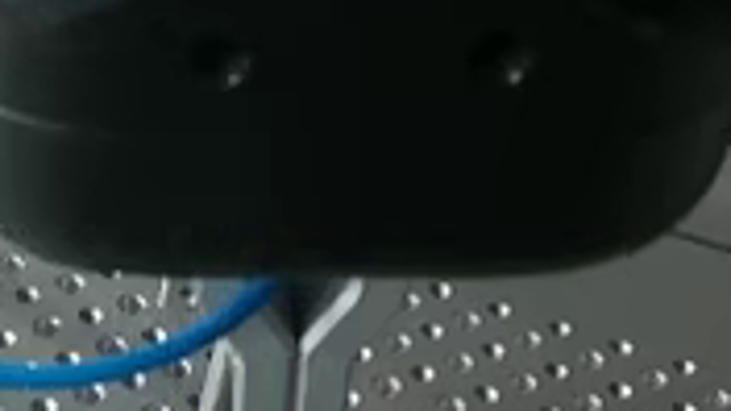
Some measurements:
Query: what depth is the spot at (89, 400) at
A rough figure will do. Say it as you would aloud.
Result: Three hundred forty-eight millimetres.
Query: I need to know if the spot at (674, 309) is closer than 200 millimetres to the camera.
Result: Nope.
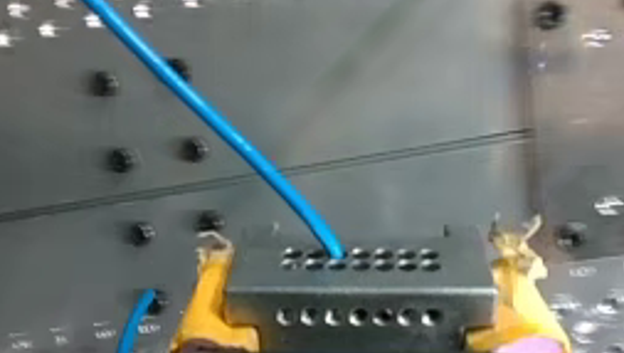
Query: what depth is the spot at (304, 122) at
A rough figure will do. Say it as you would aloud.
Result: Three hundred seven millimetres.
Query: I need to know if the spot at (450, 13) is closer than 190 millimetres to the camera.
Result: Nope.
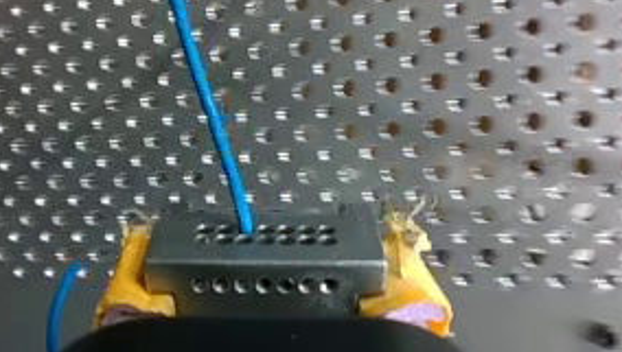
Query: what depth is the perforated worktop at (511, 106) at
A rough figure will do. Say it as you would aloud.
Result: Three hundred four millimetres.
Query: I need to know if the spot at (44, 331) is closer than 610 millimetres to the camera.
Result: Yep.
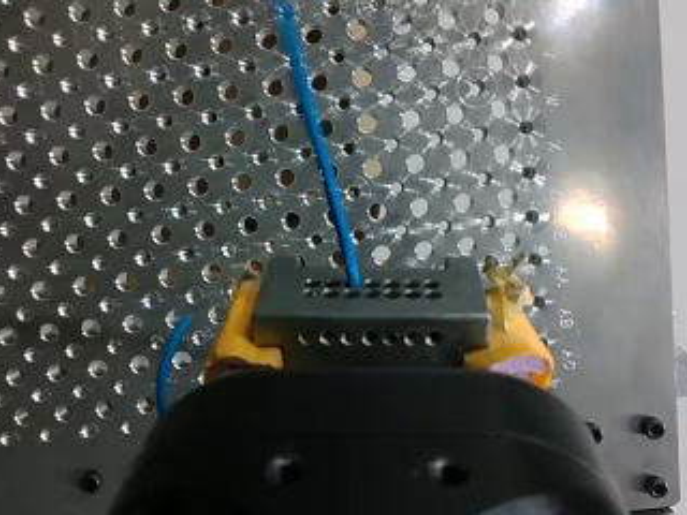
Query: what depth is the spot at (396, 187) at
A rough figure will do. Say it as you would aloud.
Result: Three hundred six millimetres.
Query: I need to know if the spot at (658, 462) is closer than 700 millimetres to the camera.
Result: Yep.
